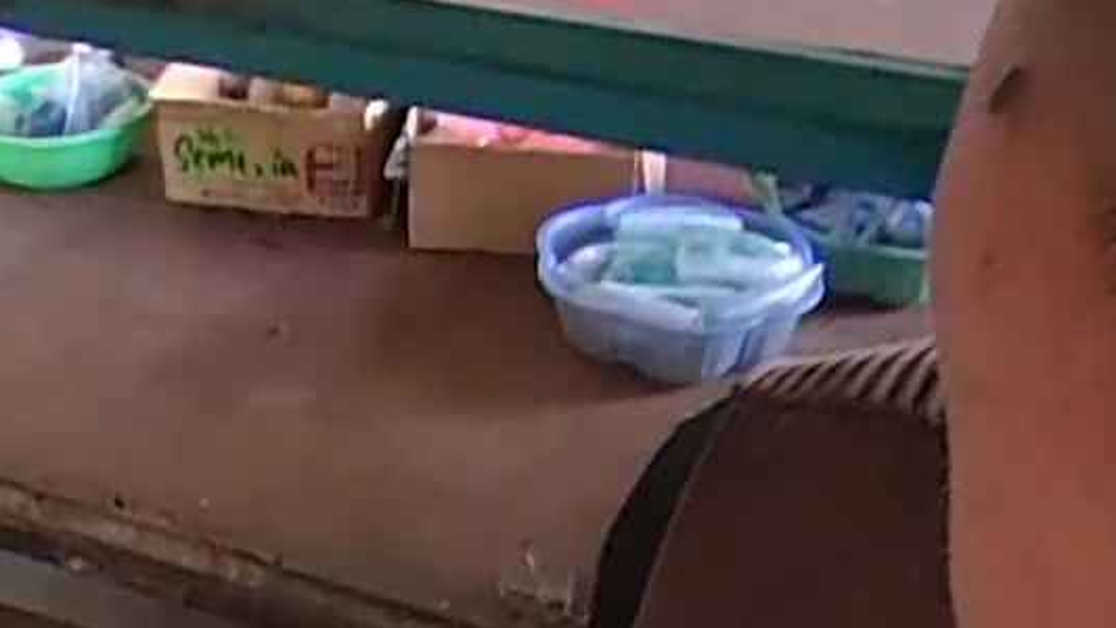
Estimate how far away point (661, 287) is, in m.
1.373
